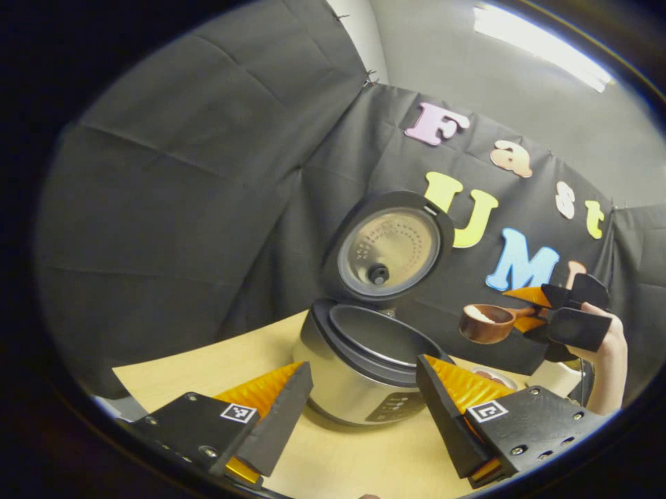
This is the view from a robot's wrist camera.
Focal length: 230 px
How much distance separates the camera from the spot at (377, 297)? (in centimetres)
Around 43.2 centimetres.
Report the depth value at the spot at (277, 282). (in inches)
Around 34.8 inches.
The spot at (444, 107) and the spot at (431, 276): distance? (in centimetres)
Around 128.4 centimetres.
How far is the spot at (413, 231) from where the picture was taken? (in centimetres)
Around 38.3 centimetres.
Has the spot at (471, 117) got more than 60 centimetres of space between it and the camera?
Yep.
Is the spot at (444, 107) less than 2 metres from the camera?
Yep.
